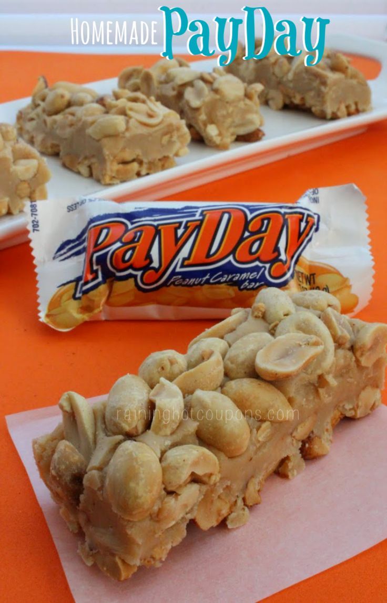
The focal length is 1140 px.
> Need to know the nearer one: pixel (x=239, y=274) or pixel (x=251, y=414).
pixel (x=251, y=414)
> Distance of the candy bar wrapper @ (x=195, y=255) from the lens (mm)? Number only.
318
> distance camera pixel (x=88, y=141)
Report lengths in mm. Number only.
373
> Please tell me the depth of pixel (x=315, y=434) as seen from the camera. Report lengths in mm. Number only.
270
